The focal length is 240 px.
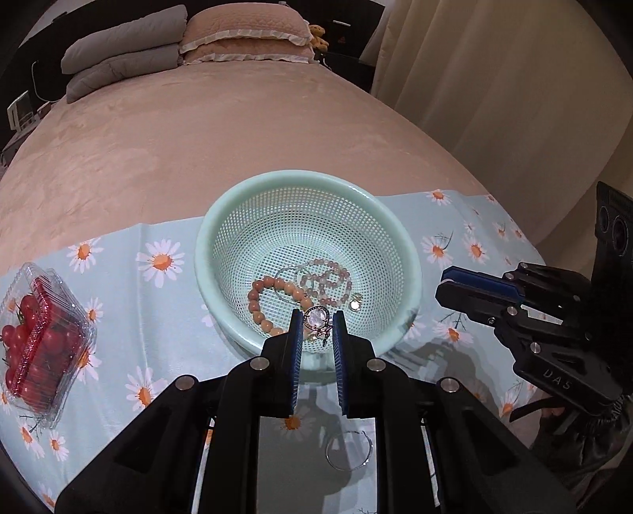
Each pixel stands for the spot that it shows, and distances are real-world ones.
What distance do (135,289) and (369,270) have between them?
27.3cm

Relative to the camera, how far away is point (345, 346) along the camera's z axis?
0.09 metres

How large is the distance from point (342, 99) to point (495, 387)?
33.01 inches

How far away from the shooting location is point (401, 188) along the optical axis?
427 millimetres

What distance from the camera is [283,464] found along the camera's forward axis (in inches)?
6.32

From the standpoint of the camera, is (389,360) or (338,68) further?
(338,68)

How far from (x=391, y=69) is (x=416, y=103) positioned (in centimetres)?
30.3

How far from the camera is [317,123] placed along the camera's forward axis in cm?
51.1

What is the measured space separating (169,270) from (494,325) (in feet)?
0.96

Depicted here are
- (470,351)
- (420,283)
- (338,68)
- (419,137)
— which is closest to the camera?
(420,283)

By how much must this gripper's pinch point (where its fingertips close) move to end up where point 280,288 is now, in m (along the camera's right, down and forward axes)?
(-0.038, -0.001, 0.127)

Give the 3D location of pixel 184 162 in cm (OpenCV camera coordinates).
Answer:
(-21.6, -15.7, 33.8)

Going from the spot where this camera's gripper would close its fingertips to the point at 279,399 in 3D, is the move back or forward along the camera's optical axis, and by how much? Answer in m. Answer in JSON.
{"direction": "back", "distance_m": 0.063}

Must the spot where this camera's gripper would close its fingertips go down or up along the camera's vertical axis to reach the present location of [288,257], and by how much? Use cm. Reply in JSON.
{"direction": "up", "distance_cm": 3.5}

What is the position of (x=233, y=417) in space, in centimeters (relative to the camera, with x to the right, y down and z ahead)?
(-2.3, 4.4, 5.4)

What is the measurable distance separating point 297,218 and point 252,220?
0.06m

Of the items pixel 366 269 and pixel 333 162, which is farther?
pixel 333 162

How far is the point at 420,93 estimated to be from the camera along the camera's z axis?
110.5cm

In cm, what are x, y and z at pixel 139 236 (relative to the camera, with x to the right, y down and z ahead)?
(-21.1, -2.5, 23.7)

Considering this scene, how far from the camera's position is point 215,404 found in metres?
0.06

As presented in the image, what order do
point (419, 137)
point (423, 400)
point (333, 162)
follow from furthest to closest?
point (419, 137) > point (333, 162) > point (423, 400)

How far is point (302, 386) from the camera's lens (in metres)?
0.21

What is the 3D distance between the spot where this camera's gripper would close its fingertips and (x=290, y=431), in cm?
13.8

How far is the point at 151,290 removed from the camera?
8.46 inches

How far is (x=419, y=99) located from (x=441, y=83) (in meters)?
0.19

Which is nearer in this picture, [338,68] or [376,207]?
[376,207]

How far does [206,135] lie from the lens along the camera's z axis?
1.300 feet
